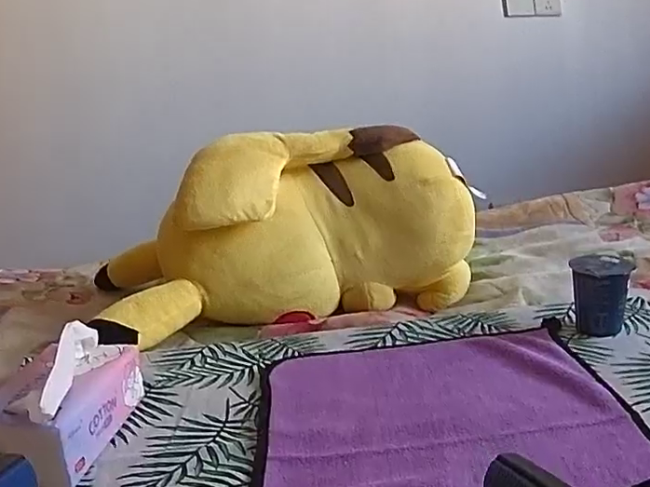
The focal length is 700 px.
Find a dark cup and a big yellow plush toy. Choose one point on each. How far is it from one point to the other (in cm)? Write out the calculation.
Dark cup: at (602, 274), depth ≈ 58.7 cm
Big yellow plush toy: at (354, 220), depth ≈ 78.3 cm
Gap across the image ≈ 22.0 cm
Depth gap = 78.3 - 58.7 = 19.6 cm
Total distance = √(gap across the image² + depth gap²) = √(22.0² + 19.6²) = 29.5 cm
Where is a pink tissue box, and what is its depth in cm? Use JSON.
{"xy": [64, 446], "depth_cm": 45.2}
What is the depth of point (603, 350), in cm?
57.8
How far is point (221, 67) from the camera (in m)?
1.683
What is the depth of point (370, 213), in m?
0.781
